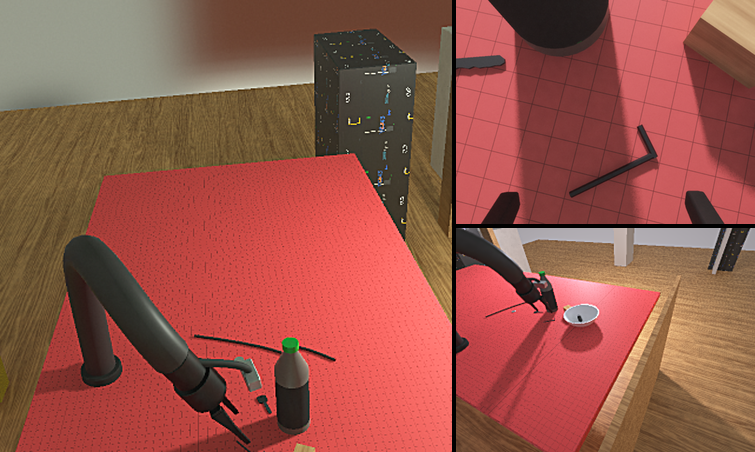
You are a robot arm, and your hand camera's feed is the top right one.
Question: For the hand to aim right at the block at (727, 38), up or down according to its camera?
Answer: Up

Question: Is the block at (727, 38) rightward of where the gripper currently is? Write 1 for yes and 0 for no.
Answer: 1

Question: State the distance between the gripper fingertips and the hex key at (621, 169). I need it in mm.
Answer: Roughly 54 millimetres

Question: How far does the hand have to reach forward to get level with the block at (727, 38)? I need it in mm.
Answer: Roughly 54 millimetres

